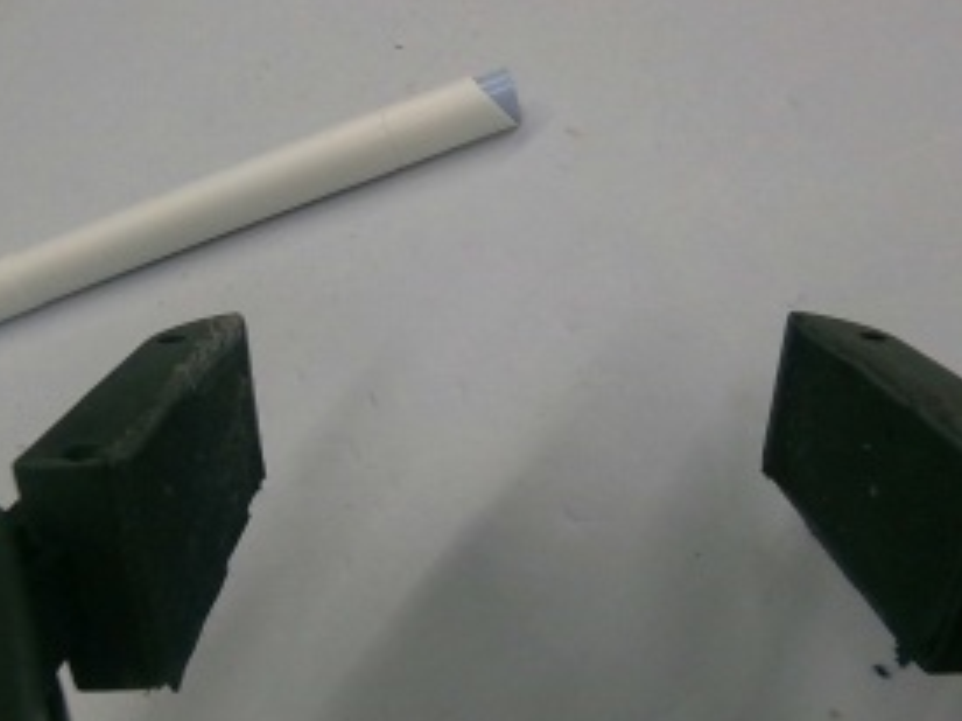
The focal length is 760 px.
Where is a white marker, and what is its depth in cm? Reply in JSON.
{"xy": [467, 110], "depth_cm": 15.6}
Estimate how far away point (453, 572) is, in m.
0.119
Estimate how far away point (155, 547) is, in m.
0.077
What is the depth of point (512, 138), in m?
0.162
